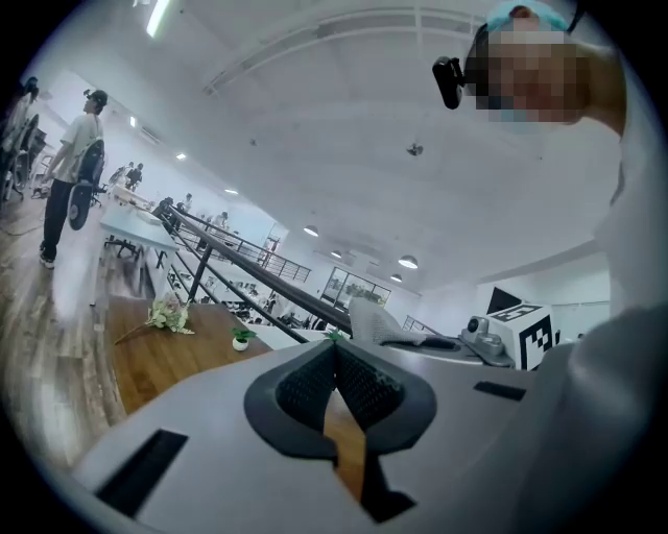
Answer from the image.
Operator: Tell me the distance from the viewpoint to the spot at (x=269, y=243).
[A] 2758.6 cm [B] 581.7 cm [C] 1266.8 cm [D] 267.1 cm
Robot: B
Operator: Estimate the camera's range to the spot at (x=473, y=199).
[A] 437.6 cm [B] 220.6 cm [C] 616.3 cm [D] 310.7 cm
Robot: B
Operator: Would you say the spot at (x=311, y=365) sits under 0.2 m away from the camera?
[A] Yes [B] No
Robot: A
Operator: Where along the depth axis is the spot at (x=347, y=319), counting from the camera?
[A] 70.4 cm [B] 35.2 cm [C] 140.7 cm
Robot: A
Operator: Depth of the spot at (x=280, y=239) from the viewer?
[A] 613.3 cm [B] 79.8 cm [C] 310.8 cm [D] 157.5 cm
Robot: A
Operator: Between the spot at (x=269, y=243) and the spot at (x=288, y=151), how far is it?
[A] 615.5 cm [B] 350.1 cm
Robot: B
